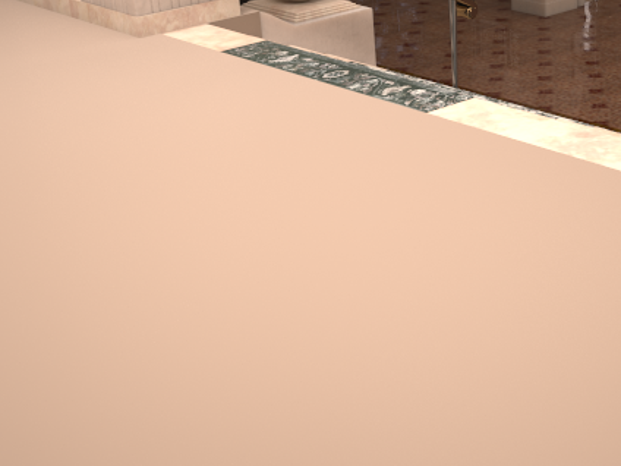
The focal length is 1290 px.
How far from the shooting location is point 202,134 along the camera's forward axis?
20.6ft

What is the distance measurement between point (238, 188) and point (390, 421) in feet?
6.78

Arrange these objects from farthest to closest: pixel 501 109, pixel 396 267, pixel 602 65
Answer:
pixel 602 65
pixel 501 109
pixel 396 267

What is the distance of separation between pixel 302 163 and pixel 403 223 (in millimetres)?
877

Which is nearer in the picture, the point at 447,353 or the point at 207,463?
the point at 207,463

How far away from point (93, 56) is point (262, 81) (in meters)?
1.26

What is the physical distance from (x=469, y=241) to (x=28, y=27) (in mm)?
4631

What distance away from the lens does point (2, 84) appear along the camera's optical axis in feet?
24.1

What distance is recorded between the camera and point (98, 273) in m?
4.84

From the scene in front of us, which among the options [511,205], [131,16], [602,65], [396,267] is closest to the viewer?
[396,267]

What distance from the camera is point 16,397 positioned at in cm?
403

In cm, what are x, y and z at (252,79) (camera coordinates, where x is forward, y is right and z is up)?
(707, -30, 82)

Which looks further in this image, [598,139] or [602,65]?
[602,65]

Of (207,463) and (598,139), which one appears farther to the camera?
(598,139)

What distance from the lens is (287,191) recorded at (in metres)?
5.47

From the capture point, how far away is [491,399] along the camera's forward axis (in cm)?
375

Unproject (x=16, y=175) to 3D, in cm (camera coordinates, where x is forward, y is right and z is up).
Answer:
(592, -128, 25)

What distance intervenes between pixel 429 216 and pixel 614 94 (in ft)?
16.2

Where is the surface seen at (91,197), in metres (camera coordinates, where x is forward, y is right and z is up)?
(5.59, -0.91, 0.15)

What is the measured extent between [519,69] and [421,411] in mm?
7019

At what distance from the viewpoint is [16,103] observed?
698 centimetres

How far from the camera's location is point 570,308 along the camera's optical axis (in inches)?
167

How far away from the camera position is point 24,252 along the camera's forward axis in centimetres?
509
